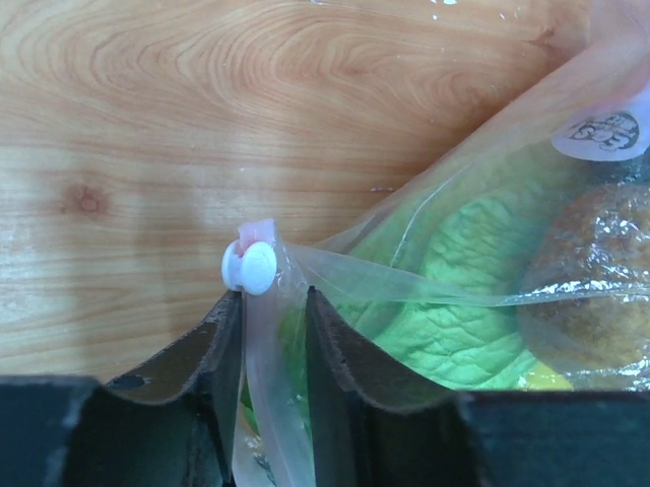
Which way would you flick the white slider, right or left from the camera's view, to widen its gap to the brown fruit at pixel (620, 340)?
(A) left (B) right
A
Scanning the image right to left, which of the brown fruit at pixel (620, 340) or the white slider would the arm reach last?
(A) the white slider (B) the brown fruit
A
